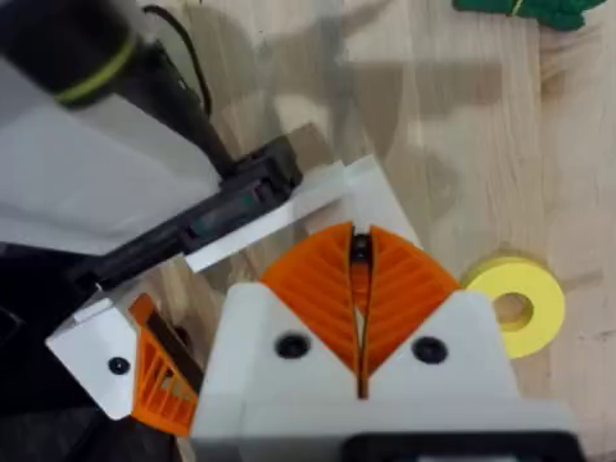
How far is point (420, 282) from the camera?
0.539 feet

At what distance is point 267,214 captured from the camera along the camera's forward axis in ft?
0.619

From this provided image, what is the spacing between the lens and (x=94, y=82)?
0.274 ft

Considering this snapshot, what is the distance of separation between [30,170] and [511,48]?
32.6cm

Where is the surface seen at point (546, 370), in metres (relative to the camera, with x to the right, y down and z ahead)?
(0.215, 0.126, 0.410)

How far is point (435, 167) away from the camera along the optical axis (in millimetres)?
365

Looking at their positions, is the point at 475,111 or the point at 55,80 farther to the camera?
the point at 475,111

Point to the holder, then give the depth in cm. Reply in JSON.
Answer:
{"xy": [361, 193], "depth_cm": 19.4}

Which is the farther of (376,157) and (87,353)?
(376,157)

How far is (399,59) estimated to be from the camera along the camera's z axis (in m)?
0.343

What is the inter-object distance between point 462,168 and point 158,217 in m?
0.258

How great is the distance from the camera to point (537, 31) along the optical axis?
32.8 centimetres

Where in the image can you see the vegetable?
[528,9]

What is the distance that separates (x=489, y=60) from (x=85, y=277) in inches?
11.85

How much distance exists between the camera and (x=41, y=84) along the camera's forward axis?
0.083 m

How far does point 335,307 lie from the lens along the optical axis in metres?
0.150

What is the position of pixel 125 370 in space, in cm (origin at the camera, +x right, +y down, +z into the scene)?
(-8.8, 6.7, 23.6)

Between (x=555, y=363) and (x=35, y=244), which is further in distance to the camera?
(x=555, y=363)

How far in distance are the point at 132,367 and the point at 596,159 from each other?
35.3 centimetres
